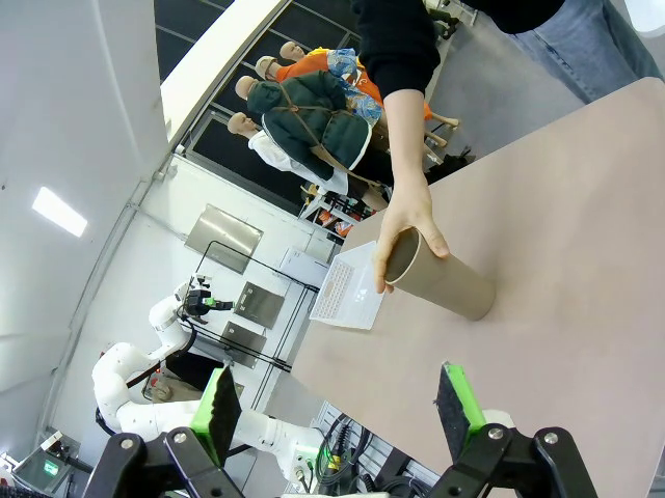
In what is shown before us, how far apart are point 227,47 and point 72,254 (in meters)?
3.260

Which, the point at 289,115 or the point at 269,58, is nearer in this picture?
the point at 289,115

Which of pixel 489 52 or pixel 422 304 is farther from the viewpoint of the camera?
pixel 489 52

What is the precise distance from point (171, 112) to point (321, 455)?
4.260 m

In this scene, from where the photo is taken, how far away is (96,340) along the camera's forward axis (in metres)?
3.659

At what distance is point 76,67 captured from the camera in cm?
152.7

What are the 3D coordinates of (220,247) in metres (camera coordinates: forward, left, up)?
(4.221, 1.324, 0.181)

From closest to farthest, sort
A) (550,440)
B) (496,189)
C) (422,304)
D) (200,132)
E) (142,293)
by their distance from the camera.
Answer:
(550,440), (496,189), (422,304), (142,293), (200,132)

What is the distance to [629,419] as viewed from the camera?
0.255 metres

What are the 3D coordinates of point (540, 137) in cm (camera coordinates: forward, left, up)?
(57.6, -36.6, 22.4)

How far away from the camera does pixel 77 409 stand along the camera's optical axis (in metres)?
3.466

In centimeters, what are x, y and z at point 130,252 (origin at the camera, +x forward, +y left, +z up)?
(390.8, 236.3, 12.1)

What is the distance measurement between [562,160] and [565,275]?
0.677ft

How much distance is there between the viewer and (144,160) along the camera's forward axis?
11.551 feet

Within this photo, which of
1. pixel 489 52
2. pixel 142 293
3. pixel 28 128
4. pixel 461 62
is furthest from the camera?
pixel 142 293

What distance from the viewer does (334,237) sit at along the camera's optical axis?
4.122 m

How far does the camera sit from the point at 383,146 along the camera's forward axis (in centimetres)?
244.6

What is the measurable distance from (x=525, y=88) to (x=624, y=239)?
2.446 m

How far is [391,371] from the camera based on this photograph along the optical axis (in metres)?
0.696

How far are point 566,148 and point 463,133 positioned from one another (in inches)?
101.65

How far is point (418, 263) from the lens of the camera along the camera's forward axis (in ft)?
1.556

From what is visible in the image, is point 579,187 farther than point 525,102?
No

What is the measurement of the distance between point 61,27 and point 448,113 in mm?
3225
